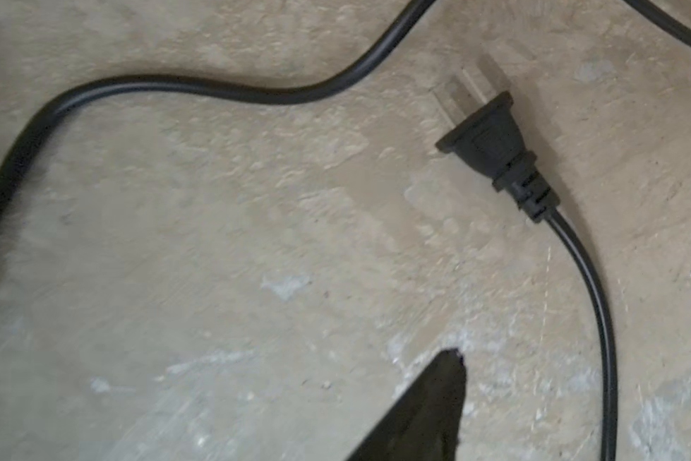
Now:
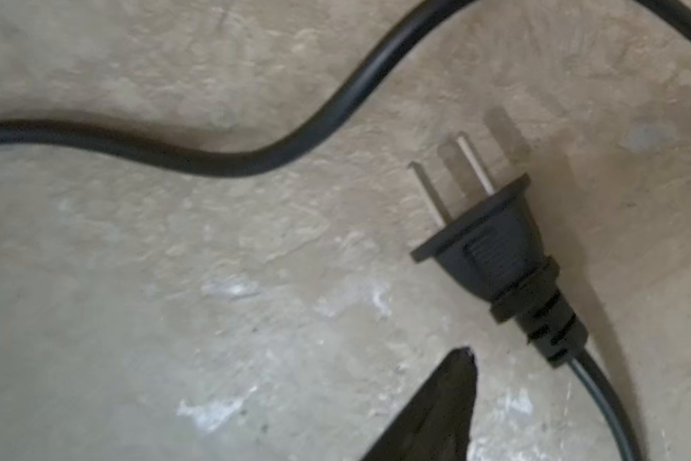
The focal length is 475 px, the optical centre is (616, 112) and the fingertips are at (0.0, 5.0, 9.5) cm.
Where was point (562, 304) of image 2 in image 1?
[540, 179]
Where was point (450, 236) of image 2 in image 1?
[461, 131]
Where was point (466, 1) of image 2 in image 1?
out of view
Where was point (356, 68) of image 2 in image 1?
[386, 29]
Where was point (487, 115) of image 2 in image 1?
[479, 60]
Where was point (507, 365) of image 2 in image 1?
[505, 237]
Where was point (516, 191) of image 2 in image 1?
[505, 102]
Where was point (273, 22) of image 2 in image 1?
[322, 1]
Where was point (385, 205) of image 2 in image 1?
[409, 127]
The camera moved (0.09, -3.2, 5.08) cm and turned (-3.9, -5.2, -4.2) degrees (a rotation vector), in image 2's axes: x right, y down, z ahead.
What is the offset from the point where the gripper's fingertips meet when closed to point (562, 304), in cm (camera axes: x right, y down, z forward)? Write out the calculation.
Match in image 1: (540, 179)
Lens distortion: small
Corrected for the turn = (540, 179) rotated by (3.9, 5.2, 4.2) degrees = (581, 142)
Disparity in y = 142 − 304 = -162 px
Pixels from centre = 142 − 112 = 30 px
Depth = (focal length × move down − pixels from centre × move ahead) / disparity = (475 × (-3.2) − 30 × 5.08) / (-162) = (-1520 − 152.4) / (-162) = -1672.4 / (-162) = 10.3 cm
Right of the camera ≈ -1.2 cm
Down from the camera ≈ 3.9 cm
From the fingertips = (right, down, depth) − fingertips = (-1.2, 3.9, 10.3) − (0.0, 5.0, 9.5) = (-1.2, -1.1, 0.8) cm
Between the fingers? maybe
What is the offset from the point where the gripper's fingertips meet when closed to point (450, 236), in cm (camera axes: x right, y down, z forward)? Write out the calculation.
Match in image 1: (461, 131)
Lens distortion: small
Corrected for the turn = (461, 131) rotated by (3.9, 5.2, 4.2) degrees = (508, 89)
Disparity in y = 89 − 236 = -147 px
Pixels from centre = 89 − 112 = -23 px
Depth = (focal length × move down − pixels from centre × move ahead) / disparity = (475 × (-3.2) − (-23) × 5.08) / (-147) = (-1520 − (-116.84)) / (-147) = -1403.16 / (-147) = 9.5 cm
Right of the camera ≈ -3.3 cm
Down from the camera ≈ 2.3 cm
From the fingertips = (right, down, depth) − fingertips = (-3.3, 2.3, 9.5) − (0.0, 5.0, 9.5) = (-3.3, -2.7, 0.0) cm
Between the fingers? no
